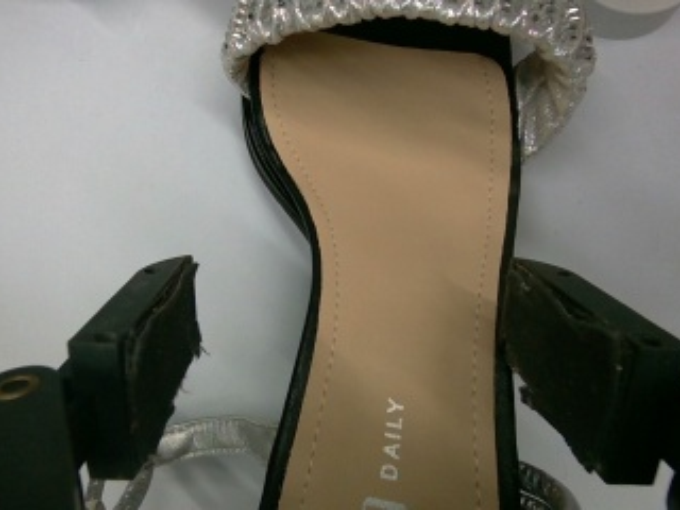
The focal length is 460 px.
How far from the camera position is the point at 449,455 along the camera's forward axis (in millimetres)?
98

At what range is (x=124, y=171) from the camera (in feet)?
0.501

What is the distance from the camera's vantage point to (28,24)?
0.163m

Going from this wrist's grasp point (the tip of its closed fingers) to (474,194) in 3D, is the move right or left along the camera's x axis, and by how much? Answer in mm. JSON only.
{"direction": "right", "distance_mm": 37}

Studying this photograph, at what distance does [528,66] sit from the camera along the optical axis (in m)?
0.139

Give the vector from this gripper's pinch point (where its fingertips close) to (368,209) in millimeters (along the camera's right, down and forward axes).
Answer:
(7, -19, 19)

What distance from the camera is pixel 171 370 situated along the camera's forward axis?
0.258 ft

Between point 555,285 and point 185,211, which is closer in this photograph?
point 555,285

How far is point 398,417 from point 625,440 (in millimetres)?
44

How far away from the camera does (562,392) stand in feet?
0.255

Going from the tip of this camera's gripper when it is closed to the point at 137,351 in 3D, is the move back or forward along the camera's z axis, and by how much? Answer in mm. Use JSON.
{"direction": "back", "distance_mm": 46}

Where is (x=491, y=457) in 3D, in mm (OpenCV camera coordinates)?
(31, 42, 98)

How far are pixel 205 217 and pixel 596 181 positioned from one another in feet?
0.414

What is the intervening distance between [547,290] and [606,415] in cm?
2.2

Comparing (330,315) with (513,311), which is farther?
(330,315)

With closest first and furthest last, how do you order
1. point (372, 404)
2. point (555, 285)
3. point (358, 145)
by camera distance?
point (555, 285), point (372, 404), point (358, 145)

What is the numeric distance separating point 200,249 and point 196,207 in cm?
1.5

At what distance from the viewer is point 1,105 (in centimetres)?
15.7

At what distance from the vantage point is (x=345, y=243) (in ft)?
0.415

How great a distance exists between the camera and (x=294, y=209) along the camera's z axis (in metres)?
0.137

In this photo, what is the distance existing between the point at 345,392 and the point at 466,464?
2.9 centimetres

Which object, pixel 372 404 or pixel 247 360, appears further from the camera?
pixel 247 360

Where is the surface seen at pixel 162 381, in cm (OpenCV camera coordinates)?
(-3.0, 2.1, 7.5)

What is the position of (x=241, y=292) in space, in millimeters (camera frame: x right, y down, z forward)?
(-32, 12, 145)

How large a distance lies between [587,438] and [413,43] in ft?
0.386

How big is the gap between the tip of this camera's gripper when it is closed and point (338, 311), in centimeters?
0.8

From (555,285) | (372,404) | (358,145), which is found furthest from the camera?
(358,145)
